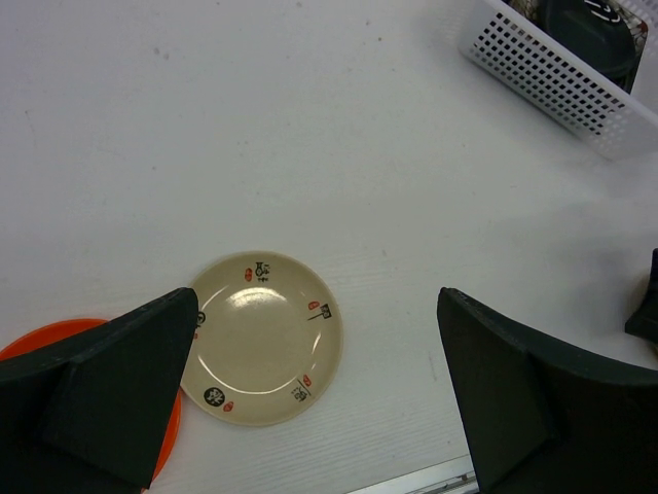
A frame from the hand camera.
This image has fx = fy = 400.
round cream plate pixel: [262, 334]
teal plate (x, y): Teal plate not visible
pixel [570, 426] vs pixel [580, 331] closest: Pixel [570, 426]
